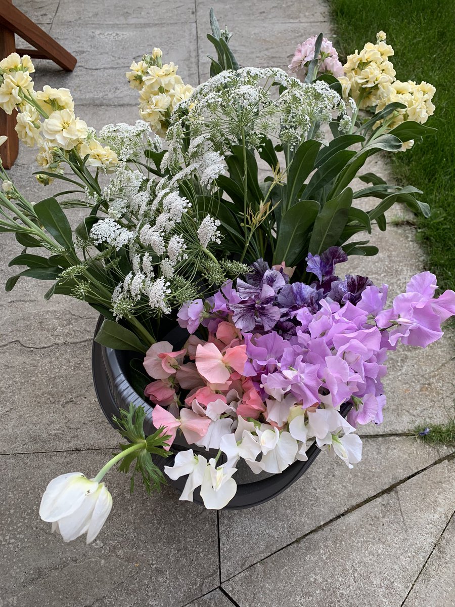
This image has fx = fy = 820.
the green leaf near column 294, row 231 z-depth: 796 mm.
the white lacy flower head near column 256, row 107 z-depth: 743 mm.
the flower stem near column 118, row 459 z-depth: 621 mm.
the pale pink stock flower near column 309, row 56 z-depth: 849 mm.
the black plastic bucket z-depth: 750 mm.
